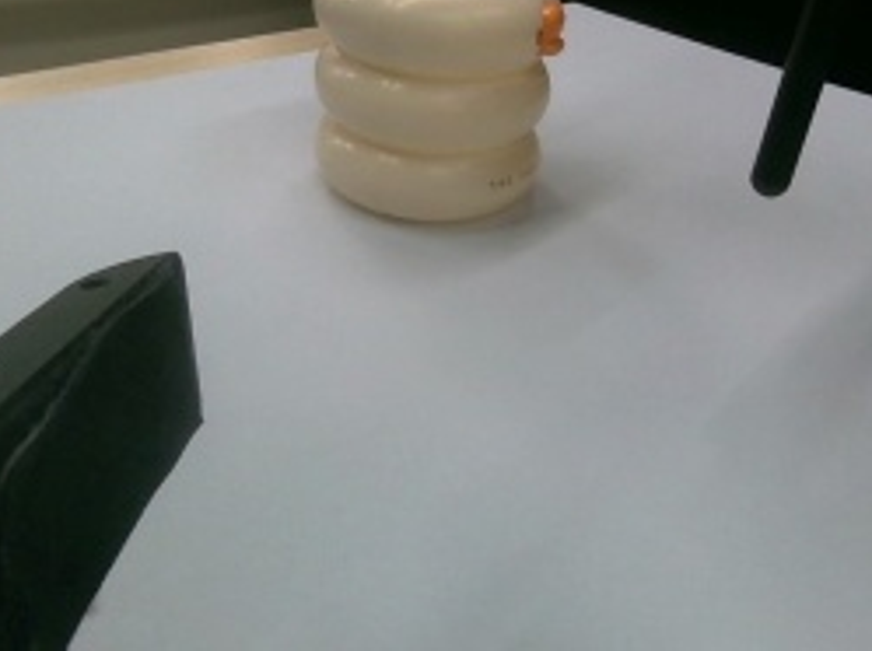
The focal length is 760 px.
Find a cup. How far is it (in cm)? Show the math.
Pixel: (432, 78)
Opposite edges: (316, 84), (548, 84)
Span in the image = 548 − 316 = 232 px
Actual span ≈ 9.6 cm
Depth = focal length × actual span ÷ span in the image = 760 × 9.6 ÷ 232 = 31.4 cm
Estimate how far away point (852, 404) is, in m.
0.252
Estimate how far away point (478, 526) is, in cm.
19.7
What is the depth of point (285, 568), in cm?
18.1
